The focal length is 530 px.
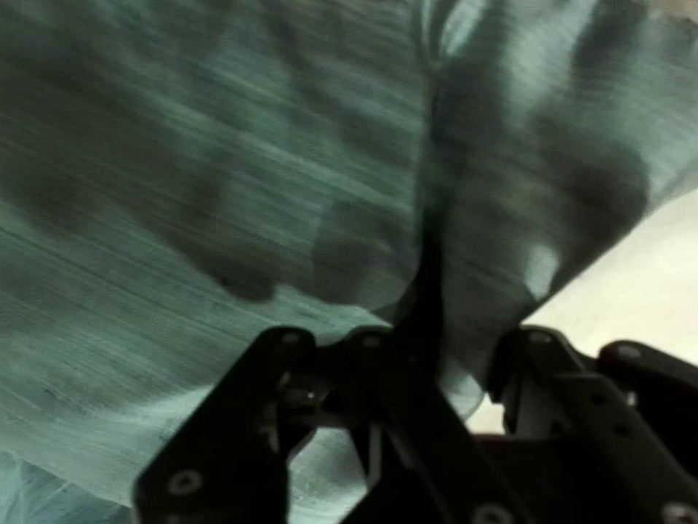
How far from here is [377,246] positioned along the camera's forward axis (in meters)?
0.145

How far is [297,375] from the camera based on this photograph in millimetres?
114

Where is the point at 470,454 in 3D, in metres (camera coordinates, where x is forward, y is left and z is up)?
(0.081, -0.018, -0.029)

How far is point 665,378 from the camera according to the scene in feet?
0.360

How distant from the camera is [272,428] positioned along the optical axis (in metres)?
0.098

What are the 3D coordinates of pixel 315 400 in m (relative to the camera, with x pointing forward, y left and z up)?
(0.106, 0.007, -0.028)

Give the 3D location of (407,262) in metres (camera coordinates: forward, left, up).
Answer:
(0.145, -0.016, 0.000)

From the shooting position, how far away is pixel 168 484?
0.083m

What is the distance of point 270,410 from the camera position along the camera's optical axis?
0.331 ft

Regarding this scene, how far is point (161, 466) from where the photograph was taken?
0.285 feet

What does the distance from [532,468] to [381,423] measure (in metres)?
0.027

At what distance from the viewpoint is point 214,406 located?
102 mm

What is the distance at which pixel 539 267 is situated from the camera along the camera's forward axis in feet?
0.437
